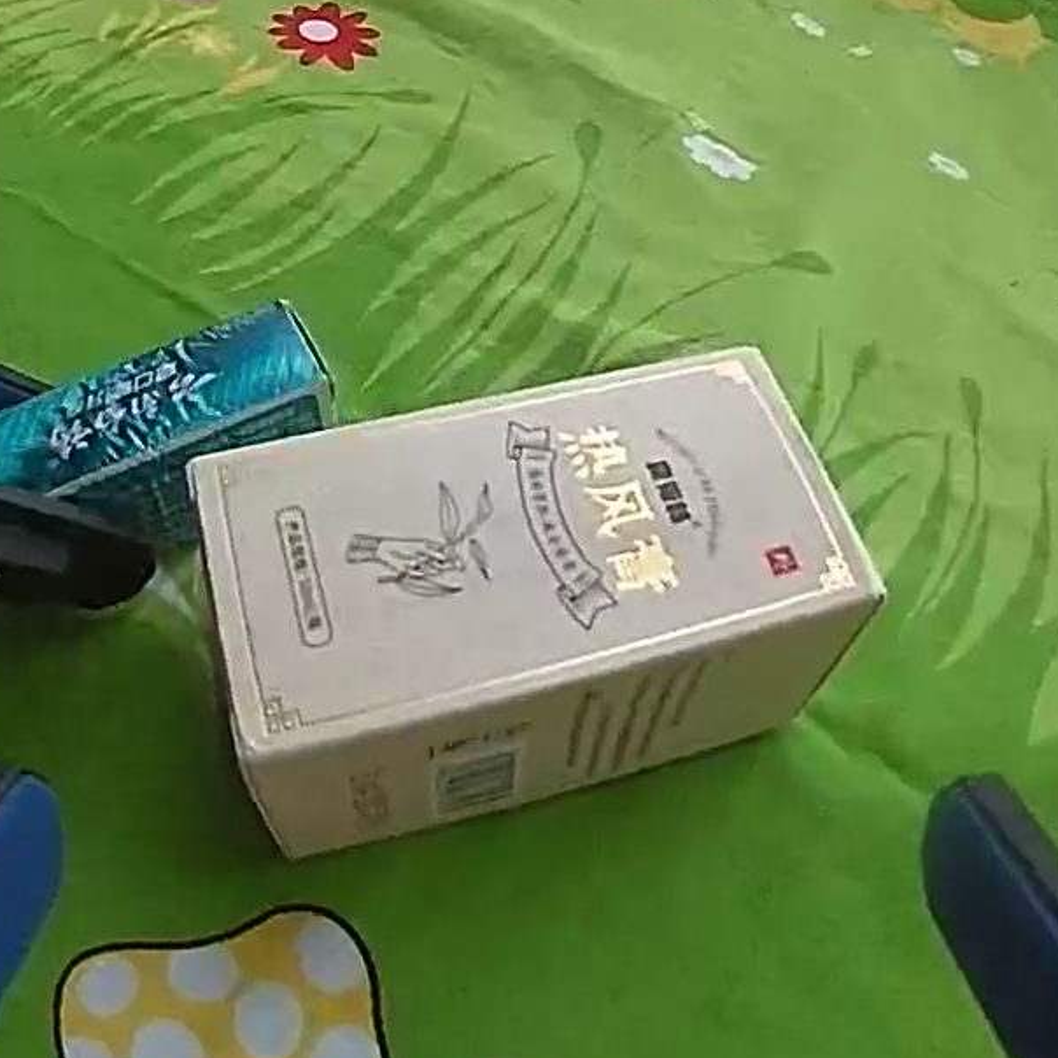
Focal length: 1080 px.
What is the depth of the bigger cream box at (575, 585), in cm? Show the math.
True span ≈ 9.4 cm
Edges: (221, 662), (851, 527)
Span in pixels = √((851 − 221)² + (662 − 527)²) = 644 px
Distance from the camera = focal length × true span / span in pixels = 1080 × 9.4 / 644 = 15.8 cm
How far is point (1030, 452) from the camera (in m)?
0.235
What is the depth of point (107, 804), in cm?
17.7
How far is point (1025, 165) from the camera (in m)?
0.298
